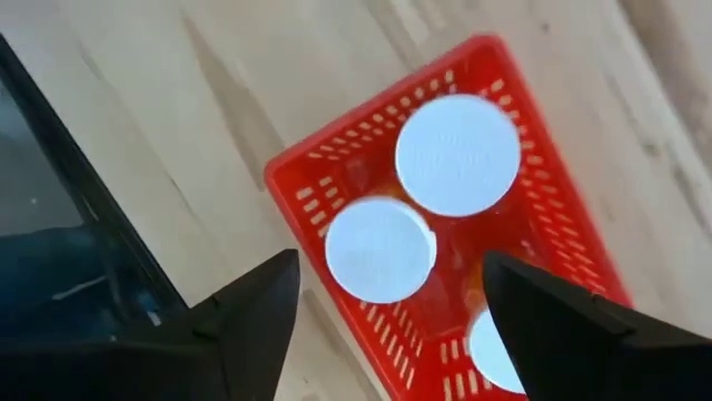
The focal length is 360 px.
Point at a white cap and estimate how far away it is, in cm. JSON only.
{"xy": [458, 152], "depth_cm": 13.2}
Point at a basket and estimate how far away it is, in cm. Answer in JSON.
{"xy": [408, 332], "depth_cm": 21.1}
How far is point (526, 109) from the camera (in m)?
0.140
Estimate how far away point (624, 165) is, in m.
0.181
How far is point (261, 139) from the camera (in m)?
0.221
